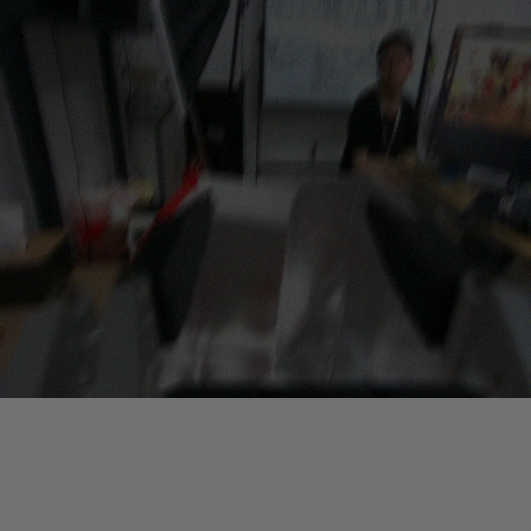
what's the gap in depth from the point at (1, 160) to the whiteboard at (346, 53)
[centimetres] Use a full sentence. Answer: Depth-wise, the whiteboard at (346, 53) exceeds the point at (1, 160) by 162.4 centimeters.
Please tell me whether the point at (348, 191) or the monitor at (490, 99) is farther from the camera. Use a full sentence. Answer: Out of the point at (348, 191) and the monitor at (490, 99), the one further from the camera is the monitor at (490, 99).
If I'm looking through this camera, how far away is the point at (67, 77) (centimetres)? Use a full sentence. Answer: From the viewpoint of this photo, the point at (67, 77) is 89.8 centimeters away.
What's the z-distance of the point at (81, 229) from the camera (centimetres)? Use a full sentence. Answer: Looking through the camera, the point at (81, 229) is about 93.1 centimeters away.
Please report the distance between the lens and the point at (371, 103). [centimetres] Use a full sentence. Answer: Seen from the camera, the point at (371, 103) lies at a depth of 157.2 centimeters.
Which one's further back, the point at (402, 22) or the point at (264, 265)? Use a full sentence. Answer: Comparing the point at (402, 22) with the point at (264, 265), the object at greater depth is the point at (402, 22).
